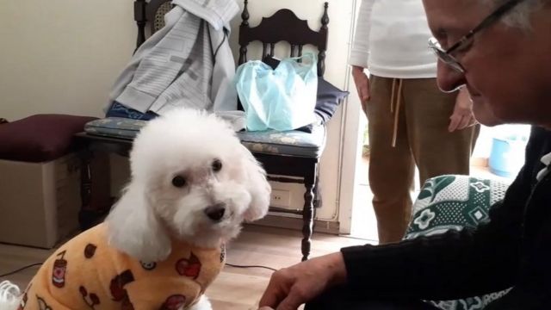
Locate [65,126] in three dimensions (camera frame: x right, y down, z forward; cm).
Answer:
(-90, -12, 228)

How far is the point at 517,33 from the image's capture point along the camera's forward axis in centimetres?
57

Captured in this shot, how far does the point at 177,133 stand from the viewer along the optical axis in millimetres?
1180

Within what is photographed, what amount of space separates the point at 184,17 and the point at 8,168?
0.96m

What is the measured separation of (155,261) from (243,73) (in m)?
1.13

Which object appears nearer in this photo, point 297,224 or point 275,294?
point 275,294

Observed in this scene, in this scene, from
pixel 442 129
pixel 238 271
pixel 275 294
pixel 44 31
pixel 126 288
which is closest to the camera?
pixel 275 294

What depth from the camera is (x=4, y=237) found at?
229 cm

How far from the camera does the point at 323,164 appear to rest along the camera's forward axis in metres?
2.51

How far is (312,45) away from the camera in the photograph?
2.35 metres

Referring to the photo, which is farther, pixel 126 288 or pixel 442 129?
pixel 442 129

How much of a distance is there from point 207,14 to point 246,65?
262mm

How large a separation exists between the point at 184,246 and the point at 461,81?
2.58ft

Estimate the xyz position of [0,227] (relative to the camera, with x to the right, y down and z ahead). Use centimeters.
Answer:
(-118, 31, 228)

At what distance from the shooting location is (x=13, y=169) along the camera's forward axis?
2.19m

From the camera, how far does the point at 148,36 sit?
8.11 feet

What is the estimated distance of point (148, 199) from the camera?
1.16 m

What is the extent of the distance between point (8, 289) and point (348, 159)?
157 centimetres

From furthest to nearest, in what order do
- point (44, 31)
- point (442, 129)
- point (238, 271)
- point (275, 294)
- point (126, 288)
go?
point (44, 31) → point (238, 271) → point (442, 129) → point (126, 288) → point (275, 294)

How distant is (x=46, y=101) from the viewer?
267 centimetres

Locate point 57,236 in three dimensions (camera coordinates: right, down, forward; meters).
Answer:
(-0.95, 0.35, 2.31)

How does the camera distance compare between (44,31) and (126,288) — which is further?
(44,31)

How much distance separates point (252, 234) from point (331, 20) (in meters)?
1.05
